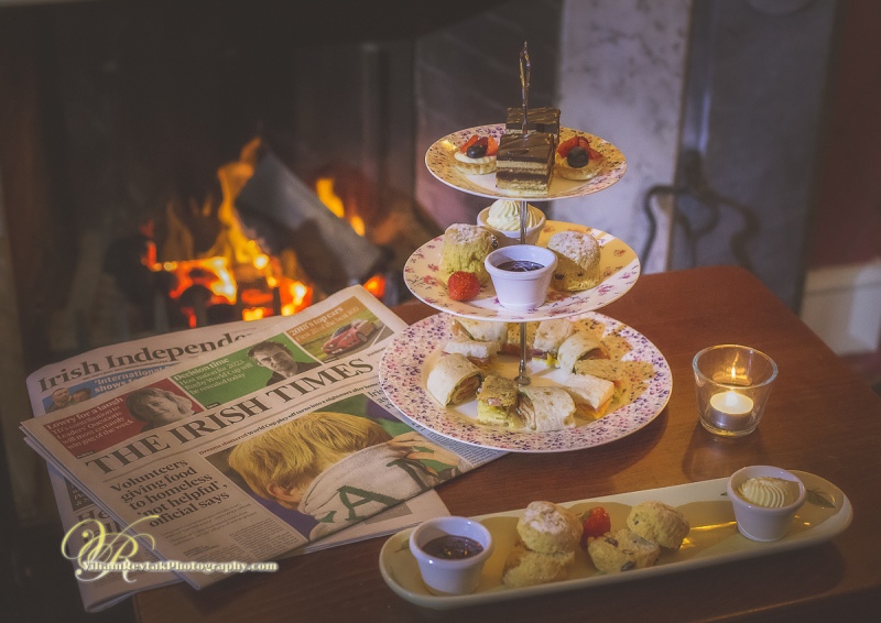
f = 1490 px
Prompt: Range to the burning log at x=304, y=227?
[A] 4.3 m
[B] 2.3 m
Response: B

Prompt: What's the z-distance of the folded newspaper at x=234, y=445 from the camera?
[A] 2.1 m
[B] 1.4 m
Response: B

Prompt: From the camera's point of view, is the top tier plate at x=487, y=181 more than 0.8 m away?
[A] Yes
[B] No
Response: A

